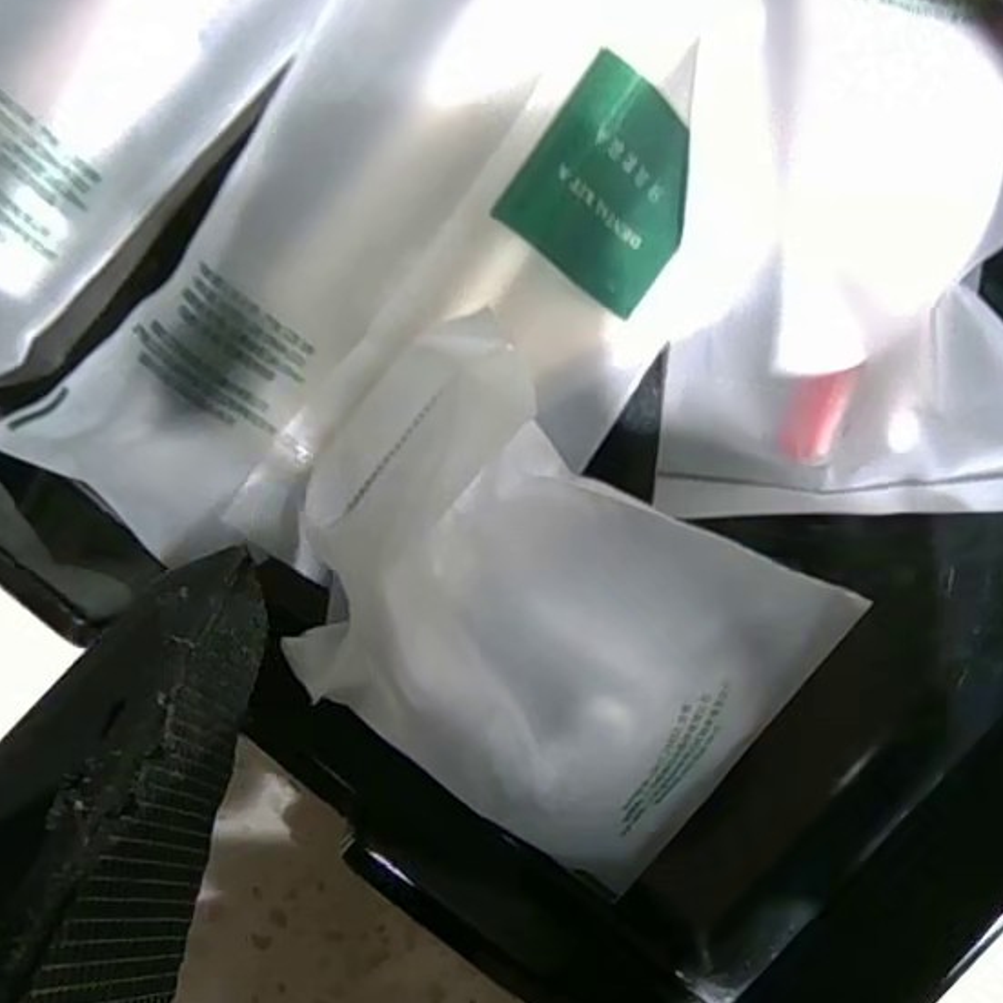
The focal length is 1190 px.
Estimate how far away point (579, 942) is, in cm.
19.0
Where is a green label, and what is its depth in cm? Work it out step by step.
Pixel: (597, 179)
Endpoints: (557, 268), (670, 100)
Size in pixels = sqrt((670 - 557)^2 + (268 - 100)^2) = 202 px
Real size ≈ 2.9 cm
Depth = focal length * real size / size in pixels = 1190 * 2.9 / 202 = 17.1 cm
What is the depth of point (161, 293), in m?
0.170
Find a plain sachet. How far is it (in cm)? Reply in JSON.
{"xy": [559, 679], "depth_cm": 17.7}
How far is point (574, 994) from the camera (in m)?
0.173
